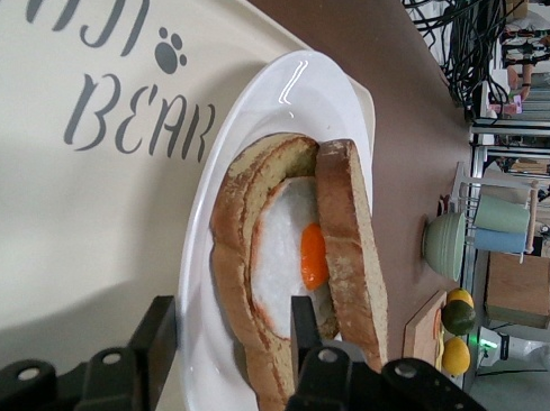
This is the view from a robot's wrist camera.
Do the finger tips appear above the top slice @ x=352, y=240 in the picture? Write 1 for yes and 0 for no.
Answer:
0
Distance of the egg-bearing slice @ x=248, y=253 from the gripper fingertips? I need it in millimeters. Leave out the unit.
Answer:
31
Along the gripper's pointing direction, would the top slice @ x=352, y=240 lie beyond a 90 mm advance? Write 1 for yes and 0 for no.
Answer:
0
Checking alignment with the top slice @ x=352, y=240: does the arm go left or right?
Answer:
right
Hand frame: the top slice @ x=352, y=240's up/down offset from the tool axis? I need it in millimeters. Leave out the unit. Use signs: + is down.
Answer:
-18
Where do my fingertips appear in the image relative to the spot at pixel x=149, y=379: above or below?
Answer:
above
